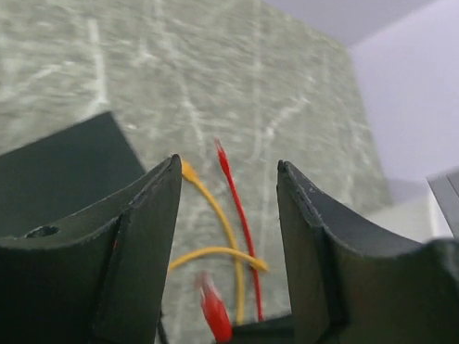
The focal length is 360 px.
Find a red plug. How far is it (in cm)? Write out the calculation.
Location: (213, 309)
Opposite edges: (203, 312), (223, 304)
Apparent span = √((223 − 203)² + (312 − 304)²) = 22 px
Actual span ≈ 1.2 cm
Depth = focal length × actual span ÷ apparent span = 360 × 1.2 ÷ 22 = 19.6 cm
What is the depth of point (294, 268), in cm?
10.2
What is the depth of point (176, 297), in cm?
35.4
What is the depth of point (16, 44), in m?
0.330
